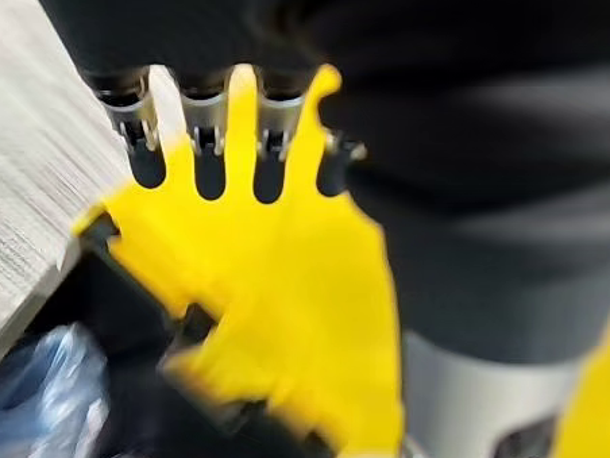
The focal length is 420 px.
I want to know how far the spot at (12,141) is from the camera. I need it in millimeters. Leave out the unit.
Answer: 621
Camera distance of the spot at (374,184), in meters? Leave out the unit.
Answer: 0.064
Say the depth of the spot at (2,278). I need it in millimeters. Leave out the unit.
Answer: 541
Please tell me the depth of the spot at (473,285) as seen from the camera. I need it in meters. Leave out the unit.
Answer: 0.064
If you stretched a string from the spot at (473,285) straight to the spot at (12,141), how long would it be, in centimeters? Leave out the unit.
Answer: 74.1
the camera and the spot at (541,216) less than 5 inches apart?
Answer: yep
